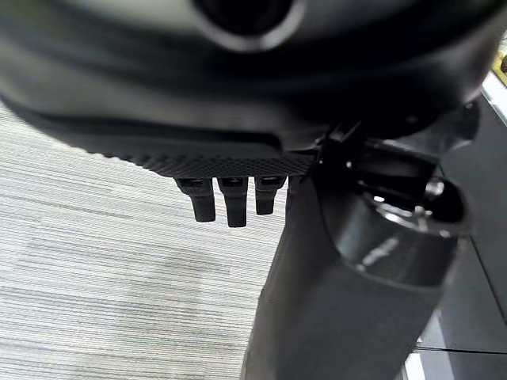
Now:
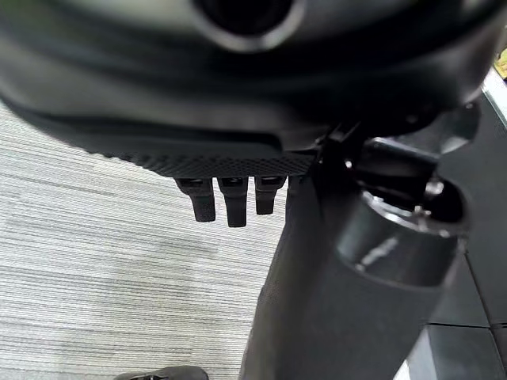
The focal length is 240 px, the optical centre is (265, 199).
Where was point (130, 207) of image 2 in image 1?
[145, 229]
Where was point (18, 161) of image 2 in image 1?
[41, 187]
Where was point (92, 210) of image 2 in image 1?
[109, 233]
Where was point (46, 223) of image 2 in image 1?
[65, 246]
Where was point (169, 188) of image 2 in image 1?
[182, 210]
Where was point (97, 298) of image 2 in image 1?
[112, 322]
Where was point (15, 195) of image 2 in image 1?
[36, 219]
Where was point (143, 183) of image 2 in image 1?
[159, 205]
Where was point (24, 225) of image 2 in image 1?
[43, 248]
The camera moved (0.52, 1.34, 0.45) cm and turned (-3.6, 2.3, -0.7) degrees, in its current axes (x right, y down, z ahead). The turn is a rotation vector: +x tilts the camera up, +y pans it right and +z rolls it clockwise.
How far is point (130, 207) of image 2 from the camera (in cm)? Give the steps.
Match in image 1: (145, 229)
Lens distortion: small
Corrected for the turn = (145, 229) rotated by (3.6, -2.3, 0.7) degrees = (133, 213)
Parallax in y = 213 − 207 = 6 px, too small to triangulate
Estimated depth ≈ 55.2 cm
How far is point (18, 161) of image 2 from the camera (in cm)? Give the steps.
Match in image 1: (41, 187)
Lens distortion: small
Corrected for the turn = (41, 187) rotated by (3.6, -2.3, 0.7) degrees = (21, 168)
Parallax in y = 168 − 161 = 7 px, too small to triangulate
Estimated depth ≈ 51.4 cm
